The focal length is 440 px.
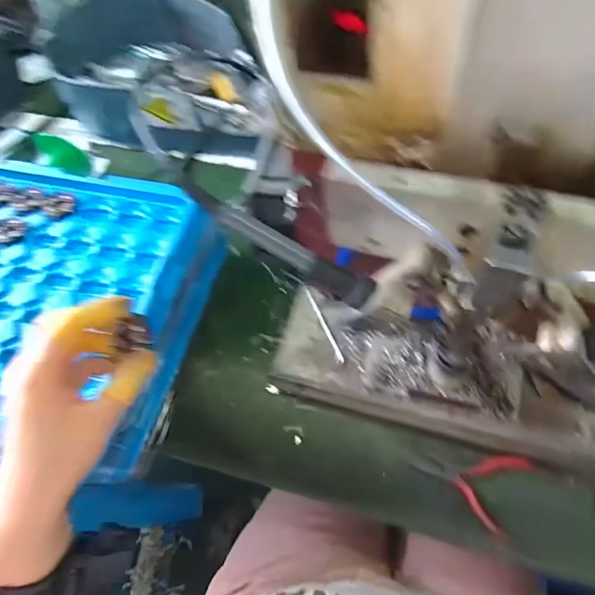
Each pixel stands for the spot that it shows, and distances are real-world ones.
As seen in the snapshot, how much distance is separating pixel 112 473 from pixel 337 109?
1.107 feet

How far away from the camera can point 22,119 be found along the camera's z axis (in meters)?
0.71

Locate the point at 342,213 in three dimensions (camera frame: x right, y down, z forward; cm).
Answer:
(2.8, -5.1, 27.2)

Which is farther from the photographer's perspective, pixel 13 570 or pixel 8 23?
pixel 8 23

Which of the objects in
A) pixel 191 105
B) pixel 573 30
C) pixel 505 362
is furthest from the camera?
pixel 191 105

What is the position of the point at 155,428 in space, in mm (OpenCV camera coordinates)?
(-136, 126, 423)

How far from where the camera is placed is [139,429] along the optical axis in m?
0.40

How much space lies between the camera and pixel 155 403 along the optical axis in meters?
0.41

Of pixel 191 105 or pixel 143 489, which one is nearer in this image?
pixel 191 105

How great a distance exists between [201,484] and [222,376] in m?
0.79

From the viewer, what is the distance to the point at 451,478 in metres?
0.37

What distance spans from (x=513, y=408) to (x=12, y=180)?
1.783 feet

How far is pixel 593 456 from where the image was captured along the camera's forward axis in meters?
0.33

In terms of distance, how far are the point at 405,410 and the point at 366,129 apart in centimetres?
23.1

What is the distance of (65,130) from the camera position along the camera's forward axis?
0.72 m

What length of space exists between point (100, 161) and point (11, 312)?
0.28 metres

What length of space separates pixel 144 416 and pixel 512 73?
0.37 meters

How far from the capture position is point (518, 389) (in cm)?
35.4

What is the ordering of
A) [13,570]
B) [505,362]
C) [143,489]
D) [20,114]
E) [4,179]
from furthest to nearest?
[143,489], [20,114], [4,179], [505,362], [13,570]

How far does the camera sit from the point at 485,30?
0.17 meters

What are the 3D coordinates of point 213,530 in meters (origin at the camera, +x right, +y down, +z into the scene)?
(-0.211, 0.591, 1.089)

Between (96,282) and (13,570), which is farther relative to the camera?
(96,282)

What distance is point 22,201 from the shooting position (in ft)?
1.56
